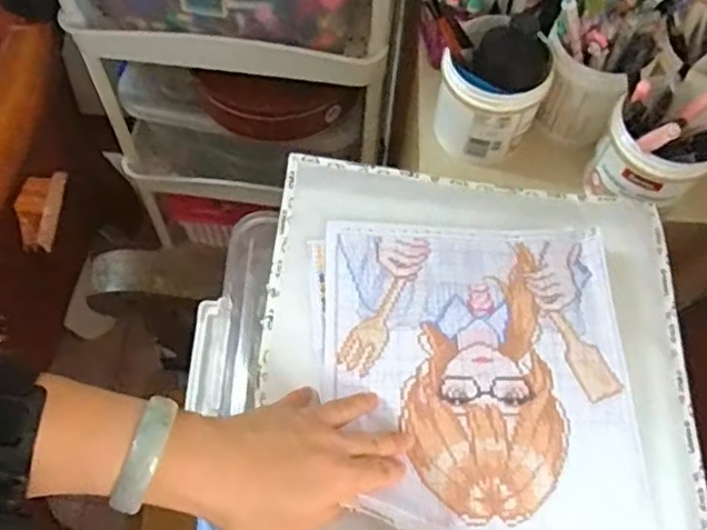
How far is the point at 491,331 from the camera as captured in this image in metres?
0.499

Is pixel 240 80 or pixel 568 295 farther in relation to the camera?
pixel 240 80

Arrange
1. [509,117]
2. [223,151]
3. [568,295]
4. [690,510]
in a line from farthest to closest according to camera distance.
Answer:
[223,151] > [509,117] > [568,295] > [690,510]

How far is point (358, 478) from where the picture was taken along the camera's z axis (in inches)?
15.12

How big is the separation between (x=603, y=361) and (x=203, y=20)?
1.849 feet

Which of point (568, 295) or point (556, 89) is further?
point (556, 89)

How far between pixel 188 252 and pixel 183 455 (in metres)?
0.398

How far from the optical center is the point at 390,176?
57.1 cm

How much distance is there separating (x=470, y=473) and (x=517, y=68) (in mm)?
367

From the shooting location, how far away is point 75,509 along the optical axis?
1149 millimetres

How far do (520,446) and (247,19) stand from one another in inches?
21.58

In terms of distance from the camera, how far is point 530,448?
45.7 centimetres

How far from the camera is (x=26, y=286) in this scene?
3.946 ft

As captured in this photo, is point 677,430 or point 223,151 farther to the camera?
point 223,151

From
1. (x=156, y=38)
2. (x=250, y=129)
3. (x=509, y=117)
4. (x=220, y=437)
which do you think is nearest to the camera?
(x=220, y=437)

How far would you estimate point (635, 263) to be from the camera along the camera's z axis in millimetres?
547

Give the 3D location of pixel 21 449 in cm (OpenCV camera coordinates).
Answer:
(-14.3, 8.0, 30.1)

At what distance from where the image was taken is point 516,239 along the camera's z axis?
1.780 feet

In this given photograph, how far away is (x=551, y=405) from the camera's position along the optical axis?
0.472 meters

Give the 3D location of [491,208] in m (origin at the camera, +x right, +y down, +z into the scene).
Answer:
(0.109, -0.044, 0.562)

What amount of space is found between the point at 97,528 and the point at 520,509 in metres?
0.933

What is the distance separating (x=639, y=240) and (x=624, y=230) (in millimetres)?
14

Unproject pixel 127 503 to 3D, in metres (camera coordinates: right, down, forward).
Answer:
(-0.108, 0.114, 0.332)
